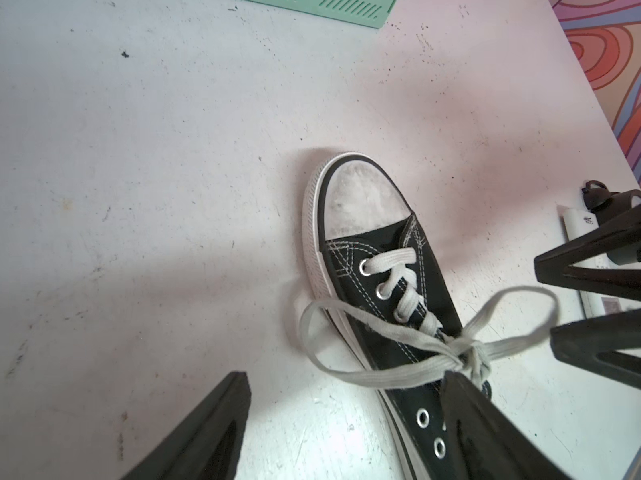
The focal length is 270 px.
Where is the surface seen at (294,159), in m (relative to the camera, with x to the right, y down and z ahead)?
(-0.018, -0.053, 0.191)

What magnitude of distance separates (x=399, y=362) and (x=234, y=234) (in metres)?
0.12

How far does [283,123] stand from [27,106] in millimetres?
131

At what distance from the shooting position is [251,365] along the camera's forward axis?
15.3 centimetres

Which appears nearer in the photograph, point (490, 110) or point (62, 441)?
point (62, 441)

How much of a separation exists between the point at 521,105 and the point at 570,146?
10.5 centimetres

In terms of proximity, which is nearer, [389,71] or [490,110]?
[389,71]

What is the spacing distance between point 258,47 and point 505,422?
0.25 metres

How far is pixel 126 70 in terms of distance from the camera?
169 millimetres

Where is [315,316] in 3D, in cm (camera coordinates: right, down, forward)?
(-0.2, 4.5, 17.1)

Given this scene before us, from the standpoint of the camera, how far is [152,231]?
0.500ft

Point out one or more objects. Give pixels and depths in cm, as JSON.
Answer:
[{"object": "bow", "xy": [472, 351], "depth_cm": 14.2}]

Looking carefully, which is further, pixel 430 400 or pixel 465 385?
pixel 430 400

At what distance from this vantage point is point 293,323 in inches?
6.51

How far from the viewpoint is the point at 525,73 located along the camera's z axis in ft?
1.18

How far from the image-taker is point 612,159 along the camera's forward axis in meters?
0.40

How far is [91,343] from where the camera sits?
0.440 ft

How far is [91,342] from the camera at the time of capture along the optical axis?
0.440 feet
